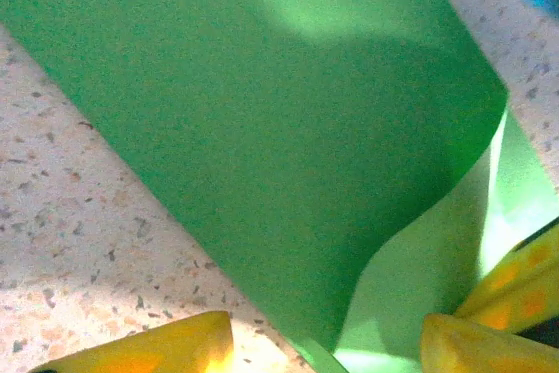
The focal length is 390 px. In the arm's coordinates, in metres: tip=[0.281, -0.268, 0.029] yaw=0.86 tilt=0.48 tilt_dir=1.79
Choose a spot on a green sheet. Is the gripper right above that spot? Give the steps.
Green sheet: at (301, 99)
Spot straight below the gripper: (305, 304)
Offset right in the picture: about -0.001 m
Offset up in the picture: about 0.058 m
Picture right, in the arm's axes = (cos(yaw), sin(yaw)) = (cos(0.86), sin(0.86)) = (0.652, 0.758)
Picture up, in the arm's axes = (-sin(yaw), cos(yaw)) = (-0.758, 0.652)
Move = offset right * picture right + offset up * picture up = -0.001 * (0.652, 0.758) + 0.058 * (-0.758, 0.652) = (-0.045, 0.037) m
New position = tip + move = (0.281, -0.268) + (-0.045, 0.037) = (0.236, -0.231) m
Length of the move = sqrt((-0.045)^2 + 0.037^2) = 0.058 m
Lined up (within 0.02 m)? 0.058 >= 0.02, so no
